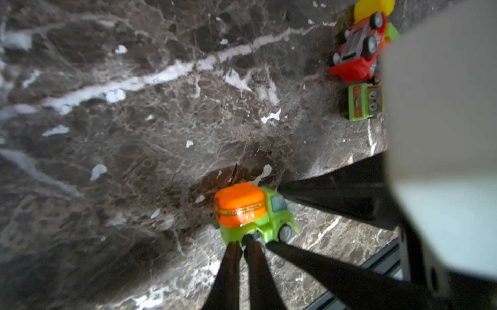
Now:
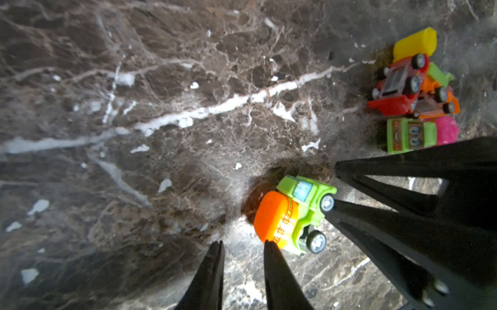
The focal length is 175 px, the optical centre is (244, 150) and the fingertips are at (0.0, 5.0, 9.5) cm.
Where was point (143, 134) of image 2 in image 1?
[58, 112]
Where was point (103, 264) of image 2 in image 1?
[29, 269]
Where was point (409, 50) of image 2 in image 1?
[367, 9]
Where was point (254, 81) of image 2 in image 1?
[199, 45]
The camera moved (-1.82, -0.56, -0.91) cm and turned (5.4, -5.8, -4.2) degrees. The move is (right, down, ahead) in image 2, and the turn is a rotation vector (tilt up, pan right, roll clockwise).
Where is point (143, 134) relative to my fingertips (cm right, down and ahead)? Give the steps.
Match in image 1: (58, 112)
Lens distortion: small
Without the rotation = (58, 112) rotated by (-5.4, 5.8, 4.2) degrees = (97, 120)
Disparity in x = 97 - 143 = -46 px
Pixels from centre = 97 - 244 = -147 px
Depth = (focal length · move right - pixels from centre · move ahead) / disparity = (175 · (-1.82) - (-147) · (-0.91)) / (-46) = (-318.5 - 133.77) / (-46) = -452.27 / (-46) = 9.8 cm
Right of the camera = (x - centre x) · depth / focal length = (143 - 244) · 9.8 / 175 = -5.7 cm
Down from the camera = (y - centre y) · depth / focal length = (134 - 150) · 9.8 / 175 = -0.9 cm
Offset = (right, down, depth) - fingertips = (-5.7, -0.9, 9.8) - (0.0, 5.0, 9.5) = (-5.7, -5.9, 0.3) cm
Between the fingers? no
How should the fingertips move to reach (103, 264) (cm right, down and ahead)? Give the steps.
Match in image 1: (29, 269)
Lens distortion: small
Without the rotation = (29, 269) rotated by (-5.4, 5.8, 4.2) degrees = (50, 264)
Disparity in x = 50 - 103 = -53 px
Pixels from centre = 50 - 244 = -194 px
Depth = (focal length · move right - pixels from centre · move ahead) / disparity = (175 · (-1.82) - (-194) · (-0.91)) / (-53) = (-318.5 - 176.54) / (-53) = -495.04 / (-53) = 9.3 cm
Right of the camera ≈ -7.5 cm
Down from the camera ≈ 5.8 cm
Offset = (right, down, depth) - fingertips = (-7.5, 5.8, 9.3) - (0.0, 5.0, 9.5) = (-7.5, 0.8, -0.2) cm
Between the fingers? no
